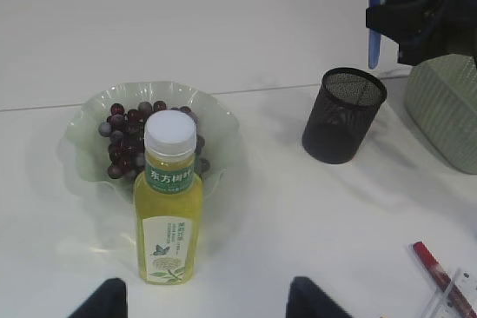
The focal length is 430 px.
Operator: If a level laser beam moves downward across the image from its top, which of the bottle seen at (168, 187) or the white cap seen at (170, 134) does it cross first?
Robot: the white cap
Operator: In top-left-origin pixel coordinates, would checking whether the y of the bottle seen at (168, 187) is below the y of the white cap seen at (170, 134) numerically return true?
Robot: no
